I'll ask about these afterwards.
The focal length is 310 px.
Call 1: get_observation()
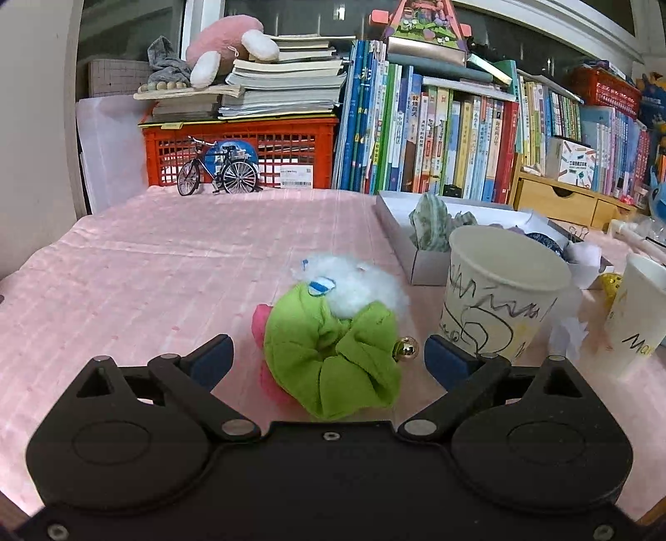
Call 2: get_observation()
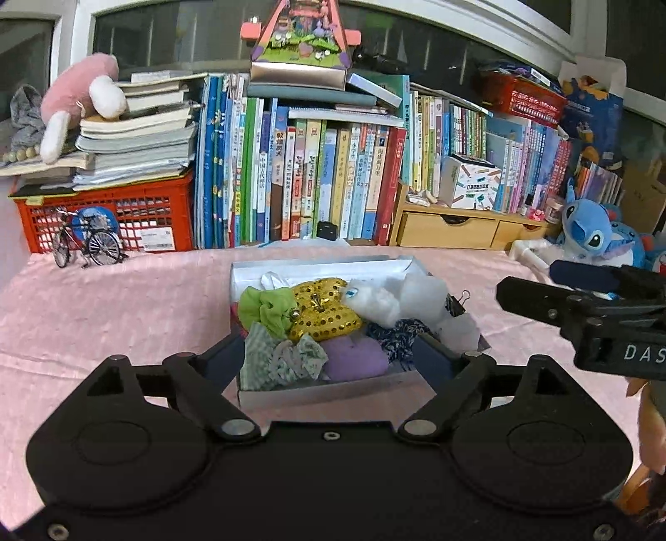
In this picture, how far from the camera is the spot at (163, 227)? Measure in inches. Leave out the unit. 18.0
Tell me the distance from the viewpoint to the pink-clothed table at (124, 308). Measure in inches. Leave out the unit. 14.1
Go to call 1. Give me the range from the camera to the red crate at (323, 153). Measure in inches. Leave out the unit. 20.4
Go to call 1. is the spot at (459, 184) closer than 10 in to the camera nope
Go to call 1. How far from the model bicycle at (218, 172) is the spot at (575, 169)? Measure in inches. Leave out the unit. 29.4
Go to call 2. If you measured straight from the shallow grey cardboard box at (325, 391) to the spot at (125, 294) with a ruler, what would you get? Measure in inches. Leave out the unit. 12.6
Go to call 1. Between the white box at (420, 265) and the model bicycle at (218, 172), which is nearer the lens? white box
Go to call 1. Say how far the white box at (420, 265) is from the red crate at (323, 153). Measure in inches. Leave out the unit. 12.8
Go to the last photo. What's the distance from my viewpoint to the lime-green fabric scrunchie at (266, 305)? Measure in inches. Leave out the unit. 12.8
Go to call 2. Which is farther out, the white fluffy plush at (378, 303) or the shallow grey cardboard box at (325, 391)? white fluffy plush
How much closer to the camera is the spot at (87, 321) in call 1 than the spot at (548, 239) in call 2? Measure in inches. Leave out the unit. 17.9
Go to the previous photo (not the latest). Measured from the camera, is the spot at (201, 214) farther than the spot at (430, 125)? nope
